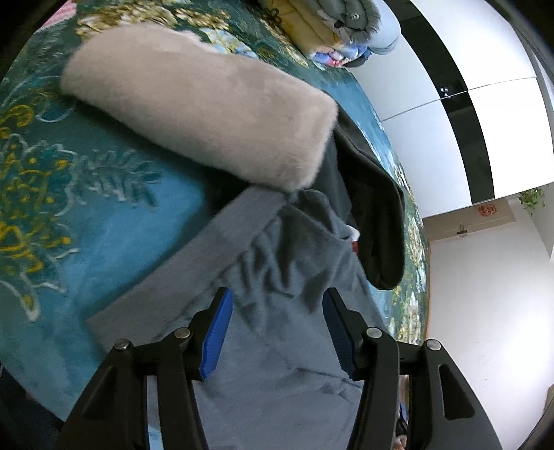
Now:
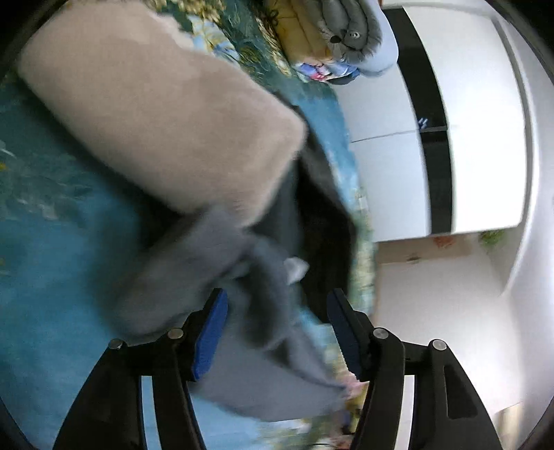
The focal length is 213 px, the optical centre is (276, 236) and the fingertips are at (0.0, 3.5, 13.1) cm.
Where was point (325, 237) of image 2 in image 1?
[374, 203]
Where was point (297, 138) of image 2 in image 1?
[331, 110]
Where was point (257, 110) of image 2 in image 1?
[293, 91]
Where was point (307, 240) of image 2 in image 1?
[357, 206]
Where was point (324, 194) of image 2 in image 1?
[365, 162]
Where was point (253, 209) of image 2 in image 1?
[310, 167]
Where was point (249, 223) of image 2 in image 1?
[308, 182]
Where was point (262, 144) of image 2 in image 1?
[305, 116]
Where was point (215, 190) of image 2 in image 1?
[275, 155]
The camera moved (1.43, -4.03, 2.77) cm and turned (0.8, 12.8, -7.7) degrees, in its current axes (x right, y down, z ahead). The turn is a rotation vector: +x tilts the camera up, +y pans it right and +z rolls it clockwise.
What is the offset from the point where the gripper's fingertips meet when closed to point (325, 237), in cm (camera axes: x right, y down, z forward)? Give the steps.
In image 1: (374, 203)
Lens distortion: too large to triangulate
Depth ~ 37.8 cm
Right of the camera ~ 9.0 cm
Down from the camera ~ 0.3 cm
From the fingertips = (right, down, depth) - fingertips = (9.0, 0.3, 37.8) - (0.0, 3.5, 13.1) = (9.0, -3.2, 24.7) cm
Between the fingers? no
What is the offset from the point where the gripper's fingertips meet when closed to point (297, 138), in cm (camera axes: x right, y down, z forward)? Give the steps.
In image 1: (331, 110)
Lens distortion: too large to triangulate
Depth ~ 21.2 cm
Right of the camera ~ 2.3 cm
Down from the camera ~ -10.6 cm
From the fingertips = (right, down, depth) - fingertips = (2.3, -10.6, 21.2) - (0.0, 3.5, 13.1) = (2.3, -14.1, 8.1) cm
Between the fingers? no
